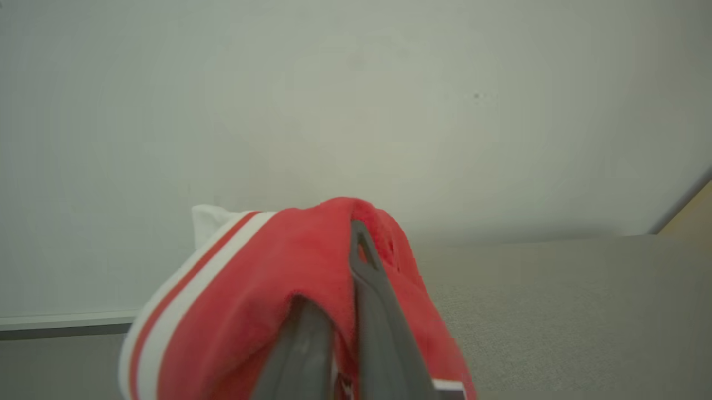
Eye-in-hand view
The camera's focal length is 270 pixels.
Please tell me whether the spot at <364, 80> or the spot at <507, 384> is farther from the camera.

The spot at <364, 80>.

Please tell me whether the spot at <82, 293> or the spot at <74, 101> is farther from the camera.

The spot at <82, 293>.

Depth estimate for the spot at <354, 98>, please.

0.345 m.

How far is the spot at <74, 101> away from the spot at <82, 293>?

0.380 m.

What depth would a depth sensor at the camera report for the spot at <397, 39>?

0.309 m.

